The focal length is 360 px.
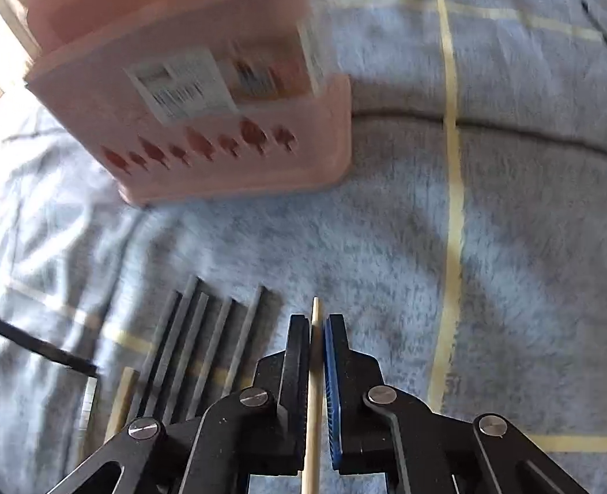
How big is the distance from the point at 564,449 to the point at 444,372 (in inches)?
2.54

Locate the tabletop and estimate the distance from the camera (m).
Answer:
[545,254], 0.130 m

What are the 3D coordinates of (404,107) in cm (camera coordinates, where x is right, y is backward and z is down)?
(5.8, -18.7, -8.0)

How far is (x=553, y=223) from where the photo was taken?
0.442 feet

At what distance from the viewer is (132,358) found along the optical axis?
0.512 ft

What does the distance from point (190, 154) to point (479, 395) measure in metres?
0.169

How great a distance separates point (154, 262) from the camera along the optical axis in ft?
0.581

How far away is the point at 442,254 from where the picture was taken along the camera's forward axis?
14.3 centimetres

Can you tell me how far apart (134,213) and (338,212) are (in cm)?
12.2

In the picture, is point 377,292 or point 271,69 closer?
point 271,69

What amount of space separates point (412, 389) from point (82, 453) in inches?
6.65

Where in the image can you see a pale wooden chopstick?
(310, 456)

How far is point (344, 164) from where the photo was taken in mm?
176

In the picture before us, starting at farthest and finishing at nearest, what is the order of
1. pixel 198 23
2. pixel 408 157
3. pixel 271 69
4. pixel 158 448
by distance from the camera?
pixel 408 157 > pixel 271 69 > pixel 198 23 > pixel 158 448

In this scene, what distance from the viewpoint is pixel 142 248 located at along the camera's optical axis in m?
0.183

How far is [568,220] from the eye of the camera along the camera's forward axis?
0.439ft

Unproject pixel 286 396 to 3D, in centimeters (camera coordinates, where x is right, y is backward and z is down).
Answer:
(-0.4, -8.1, 3.7)

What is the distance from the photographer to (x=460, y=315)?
0.129m

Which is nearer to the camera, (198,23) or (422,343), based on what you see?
(198,23)
